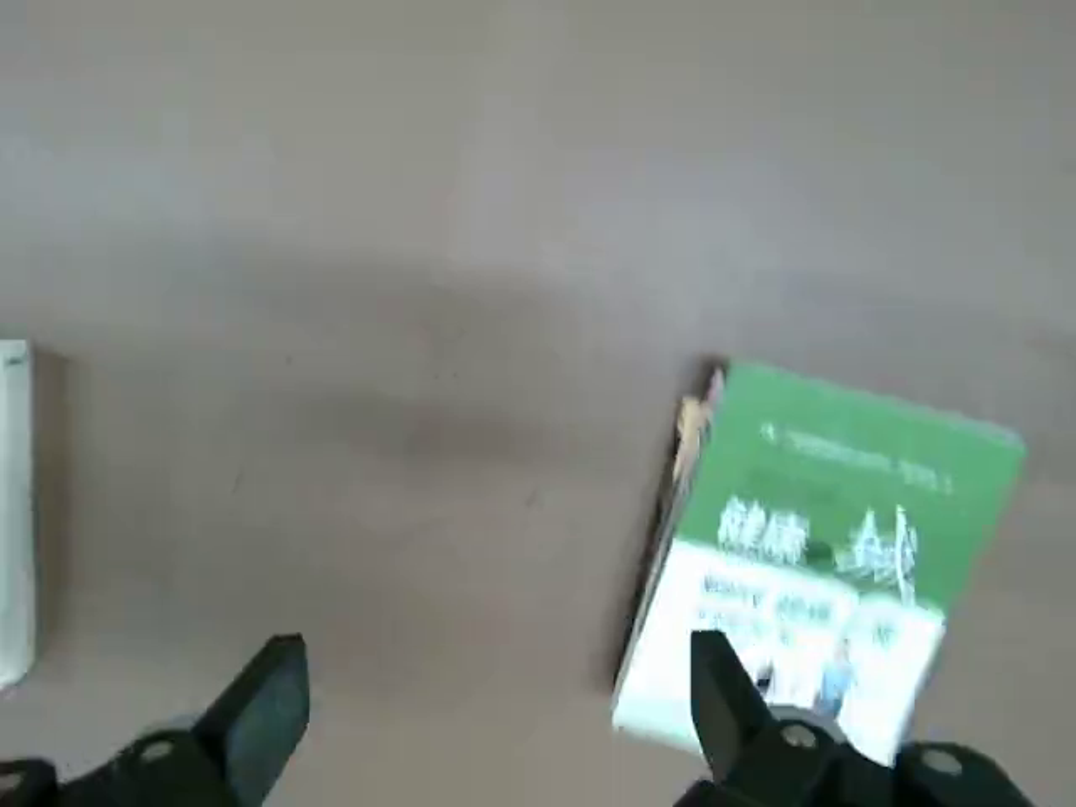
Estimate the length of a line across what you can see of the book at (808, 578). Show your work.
Physical size ≈ 17.5 cm
Edges: (655, 538), (945, 614)
Size in pixels = sqrt((945 - 655)^2 + (614 - 538)^2) = 300 px
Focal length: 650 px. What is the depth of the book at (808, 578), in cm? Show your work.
Distance = focal length * physical size / size in pixels = 650 * 17.5 / 300 = 37.9 cm
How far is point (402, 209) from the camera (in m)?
0.397
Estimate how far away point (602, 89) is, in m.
0.380
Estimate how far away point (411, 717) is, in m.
0.461
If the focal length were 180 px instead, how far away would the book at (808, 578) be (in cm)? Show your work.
Distance = focal length * physical size / size in pixels = 180 * 17.5 / 300 = 10.5 cm
